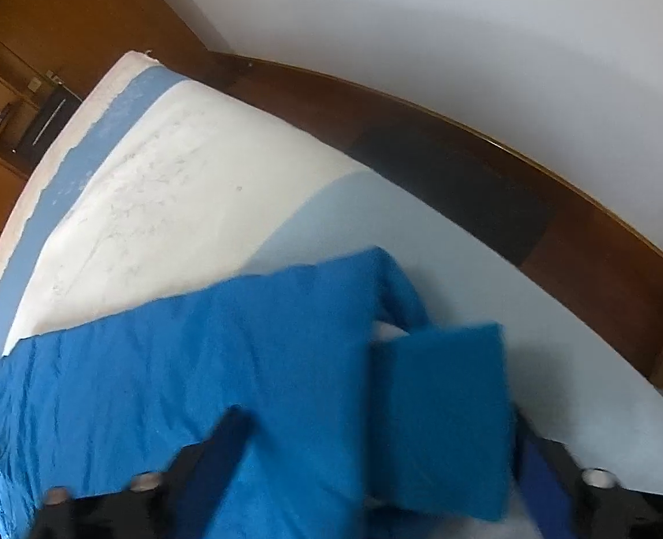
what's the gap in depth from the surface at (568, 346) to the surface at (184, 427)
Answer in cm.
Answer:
3.0cm
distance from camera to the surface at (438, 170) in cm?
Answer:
92.3cm
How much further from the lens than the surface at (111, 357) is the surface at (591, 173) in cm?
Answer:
44.7cm
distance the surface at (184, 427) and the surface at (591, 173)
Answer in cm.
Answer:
84.4cm
